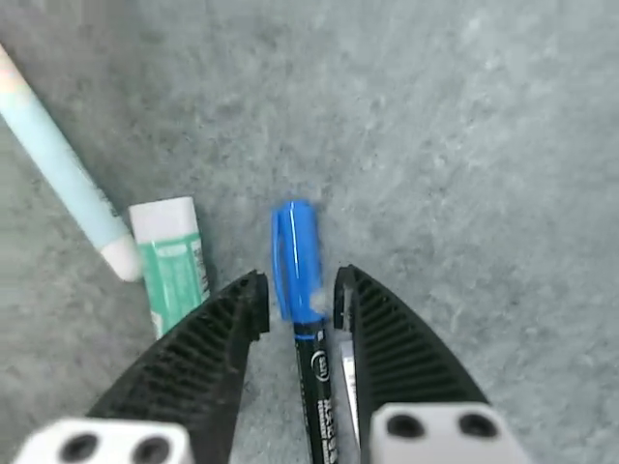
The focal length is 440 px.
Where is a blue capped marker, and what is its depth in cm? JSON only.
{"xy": [295, 255], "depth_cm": 14.1}
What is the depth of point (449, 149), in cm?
14.9
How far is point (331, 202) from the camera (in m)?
0.151
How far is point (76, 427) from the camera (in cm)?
7.5
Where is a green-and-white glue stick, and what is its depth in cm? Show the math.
Location: (172, 272)
Edge pixels: (142, 272), (202, 259)
Span in pixels = √((202 − 142)² + (272 − 259)²) = 61 px
Real span ≈ 1.8 cm
Distance from the camera = focal length × real span ÷ span in pixels = 440 × 1.8 ÷ 61 = 13.0 cm
